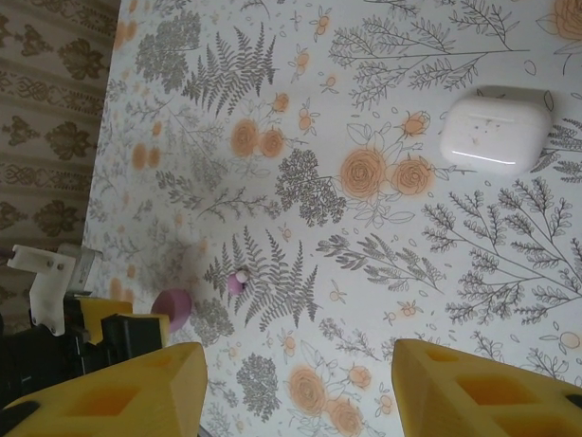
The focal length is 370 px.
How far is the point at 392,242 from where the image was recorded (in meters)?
0.28

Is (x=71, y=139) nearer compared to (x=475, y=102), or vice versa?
(x=475, y=102)

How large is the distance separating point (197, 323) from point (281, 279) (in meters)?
0.14

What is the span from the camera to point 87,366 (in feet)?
1.03

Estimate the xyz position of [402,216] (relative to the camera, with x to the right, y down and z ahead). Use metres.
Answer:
(0.083, -0.001, 0.276)

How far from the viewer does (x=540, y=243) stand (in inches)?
8.65

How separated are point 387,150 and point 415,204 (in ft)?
0.16

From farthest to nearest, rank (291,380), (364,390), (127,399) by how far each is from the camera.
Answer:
(291,380) > (364,390) > (127,399)

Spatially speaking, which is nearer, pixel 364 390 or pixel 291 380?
pixel 364 390

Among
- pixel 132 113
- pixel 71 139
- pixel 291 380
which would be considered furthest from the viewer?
pixel 71 139

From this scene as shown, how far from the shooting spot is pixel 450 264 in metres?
0.25

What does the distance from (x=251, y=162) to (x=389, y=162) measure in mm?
151

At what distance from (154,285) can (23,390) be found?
20.4 centimetres

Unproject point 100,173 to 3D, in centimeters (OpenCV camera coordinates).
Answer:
(-31.1, -7.3, 60.5)

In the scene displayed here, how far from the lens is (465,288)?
0.25m

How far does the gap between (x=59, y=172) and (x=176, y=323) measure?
413 millimetres

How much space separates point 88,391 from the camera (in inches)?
2.73

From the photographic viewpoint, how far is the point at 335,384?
0.31 metres

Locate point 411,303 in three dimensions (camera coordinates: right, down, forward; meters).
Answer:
(0.088, 0.062, 0.268)

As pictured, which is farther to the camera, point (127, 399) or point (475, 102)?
point (475, 102)

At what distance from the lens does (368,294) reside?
29.1 centimetres

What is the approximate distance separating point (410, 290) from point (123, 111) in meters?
0.50

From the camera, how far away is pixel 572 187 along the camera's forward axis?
0.693 ft
